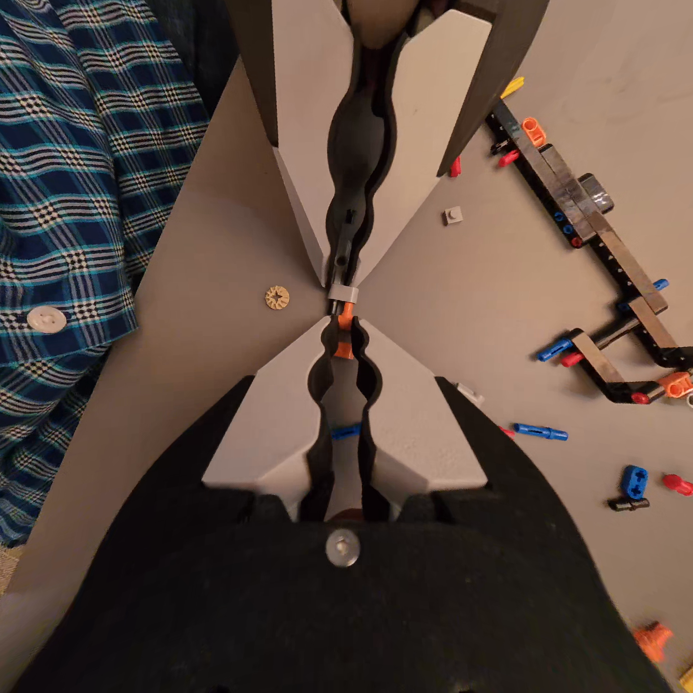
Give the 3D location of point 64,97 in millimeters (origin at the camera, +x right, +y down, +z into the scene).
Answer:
(-126, -111, 130)

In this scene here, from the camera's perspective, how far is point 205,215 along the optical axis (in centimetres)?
16.2

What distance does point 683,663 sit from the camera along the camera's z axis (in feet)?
0.460

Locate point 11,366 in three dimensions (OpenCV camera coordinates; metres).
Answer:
(-0.134, 0.008, 0.116)

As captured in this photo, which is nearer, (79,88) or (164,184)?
(79,88)

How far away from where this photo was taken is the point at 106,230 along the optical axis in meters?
0.126

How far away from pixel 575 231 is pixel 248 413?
6.90 inches

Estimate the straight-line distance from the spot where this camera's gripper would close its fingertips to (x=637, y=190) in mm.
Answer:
167

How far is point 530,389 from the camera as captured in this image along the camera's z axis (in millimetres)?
151

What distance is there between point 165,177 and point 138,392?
137 millimetres

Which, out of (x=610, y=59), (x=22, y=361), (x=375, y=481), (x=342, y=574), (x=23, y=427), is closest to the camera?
(x=342, y=574)

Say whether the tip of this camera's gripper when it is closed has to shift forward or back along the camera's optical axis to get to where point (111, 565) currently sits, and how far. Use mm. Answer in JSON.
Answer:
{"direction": "back", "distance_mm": 102}

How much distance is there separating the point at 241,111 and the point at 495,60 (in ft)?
0.448

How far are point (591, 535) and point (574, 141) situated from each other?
20.5cm

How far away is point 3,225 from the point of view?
103 millimetres

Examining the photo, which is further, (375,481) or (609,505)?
(609,505)

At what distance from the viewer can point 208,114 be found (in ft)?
0.637

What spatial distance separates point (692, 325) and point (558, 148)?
0.115m

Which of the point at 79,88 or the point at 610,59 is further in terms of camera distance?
the point at 610,59

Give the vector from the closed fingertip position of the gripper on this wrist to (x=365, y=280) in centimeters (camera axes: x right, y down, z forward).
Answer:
(1.0, -2.1, 0.5)

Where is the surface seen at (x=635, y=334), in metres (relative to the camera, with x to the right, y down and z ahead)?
(0.148, -0.006, 0.149)

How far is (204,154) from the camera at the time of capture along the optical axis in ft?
0.538

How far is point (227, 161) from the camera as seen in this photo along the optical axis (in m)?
0.163

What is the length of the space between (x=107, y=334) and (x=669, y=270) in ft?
0.904

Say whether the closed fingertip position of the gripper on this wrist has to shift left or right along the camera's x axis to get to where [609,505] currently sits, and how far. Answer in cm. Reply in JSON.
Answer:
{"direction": "right", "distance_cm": 13.0}

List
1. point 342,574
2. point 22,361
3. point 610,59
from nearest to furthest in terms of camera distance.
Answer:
1. point 342,574
2. point 22,361
3. point 610,59

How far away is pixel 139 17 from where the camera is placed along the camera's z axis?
168 millimetres
